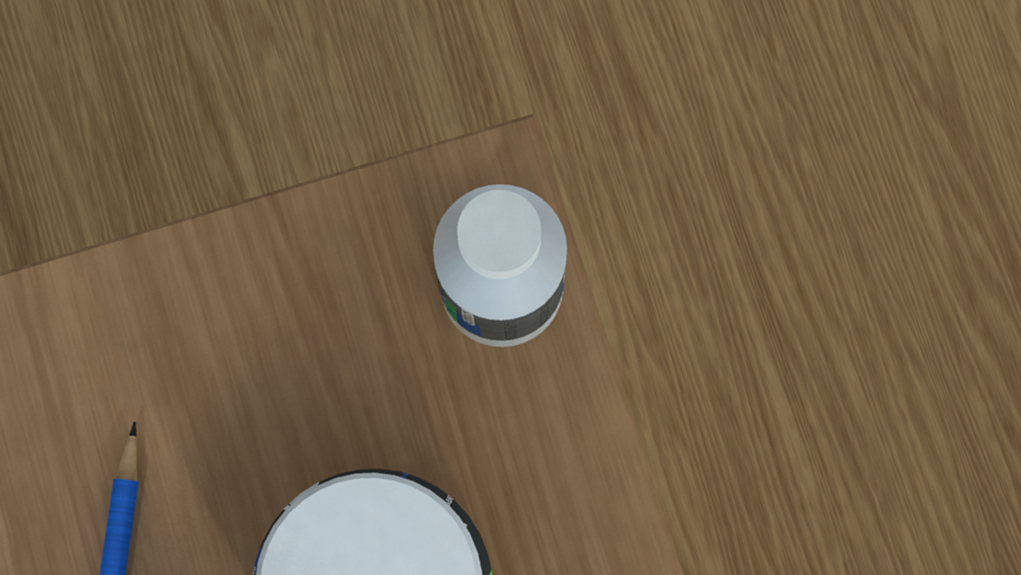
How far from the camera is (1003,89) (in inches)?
66.51

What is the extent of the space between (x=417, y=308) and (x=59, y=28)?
97.8 cm

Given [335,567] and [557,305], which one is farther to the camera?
[557,305]

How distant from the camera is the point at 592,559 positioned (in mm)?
797

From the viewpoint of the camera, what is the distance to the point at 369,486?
707 millimetres

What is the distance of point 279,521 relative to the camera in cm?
70.6

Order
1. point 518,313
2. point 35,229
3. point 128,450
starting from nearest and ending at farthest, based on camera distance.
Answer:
point 518,313, point 128,450, point 35,229

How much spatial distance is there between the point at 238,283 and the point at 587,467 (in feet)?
0.524

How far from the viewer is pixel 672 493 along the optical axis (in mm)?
1625

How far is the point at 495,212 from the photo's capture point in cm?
72.0

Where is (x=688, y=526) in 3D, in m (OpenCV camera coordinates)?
(0.143, 0.192, 1.619)

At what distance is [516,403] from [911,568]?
882 millimetres

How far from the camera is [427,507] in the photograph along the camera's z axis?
2.314 ft

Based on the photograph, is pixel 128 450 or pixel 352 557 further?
pixel 128 450

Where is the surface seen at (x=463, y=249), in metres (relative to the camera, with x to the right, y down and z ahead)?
(-0.017, -0.013, 0.718)

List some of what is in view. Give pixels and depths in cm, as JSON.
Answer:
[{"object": "bottle", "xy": [500, 264], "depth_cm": 71.7}]

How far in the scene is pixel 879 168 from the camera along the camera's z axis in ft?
5.500

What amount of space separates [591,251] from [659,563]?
0.879 m
